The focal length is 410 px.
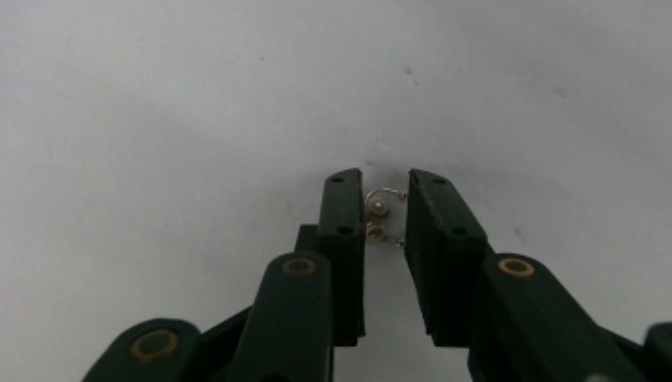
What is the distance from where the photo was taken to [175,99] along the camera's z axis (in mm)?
111

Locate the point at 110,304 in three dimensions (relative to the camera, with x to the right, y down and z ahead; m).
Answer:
(-0.069, 0.035, 0.127)

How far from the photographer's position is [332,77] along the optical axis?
0.350ft

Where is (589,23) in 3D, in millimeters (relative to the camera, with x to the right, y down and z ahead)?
(64, -42, 99)

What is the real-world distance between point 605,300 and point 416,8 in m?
0.098

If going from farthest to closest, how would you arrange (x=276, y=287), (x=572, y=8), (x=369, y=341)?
(x=369, y=341) → (x=572, y=8) → (x=276, y=287)

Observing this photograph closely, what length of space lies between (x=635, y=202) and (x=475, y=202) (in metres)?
0.044

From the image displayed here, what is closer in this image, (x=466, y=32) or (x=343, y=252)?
(x=343, y=252)

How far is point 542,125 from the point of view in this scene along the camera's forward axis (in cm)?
10.5

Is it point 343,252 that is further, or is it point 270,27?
point 270,27

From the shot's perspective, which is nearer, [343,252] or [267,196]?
[343,252]

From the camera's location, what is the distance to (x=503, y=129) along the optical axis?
4.18 inches

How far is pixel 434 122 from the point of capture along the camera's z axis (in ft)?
0.351

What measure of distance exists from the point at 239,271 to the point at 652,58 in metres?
0.125

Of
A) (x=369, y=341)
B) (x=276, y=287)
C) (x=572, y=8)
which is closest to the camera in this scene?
(x=276, y=287)

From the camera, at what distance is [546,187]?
0.109 meters

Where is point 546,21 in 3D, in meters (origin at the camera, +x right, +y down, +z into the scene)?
(0.053, -0.043, 0.099)

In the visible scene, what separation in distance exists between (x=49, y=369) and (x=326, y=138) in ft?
0.386

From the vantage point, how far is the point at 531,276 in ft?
0.214

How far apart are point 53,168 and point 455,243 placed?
0.373 ft

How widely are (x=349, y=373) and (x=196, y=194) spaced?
71 mm

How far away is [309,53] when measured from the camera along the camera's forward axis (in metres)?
0.106

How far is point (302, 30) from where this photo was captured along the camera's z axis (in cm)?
10.5
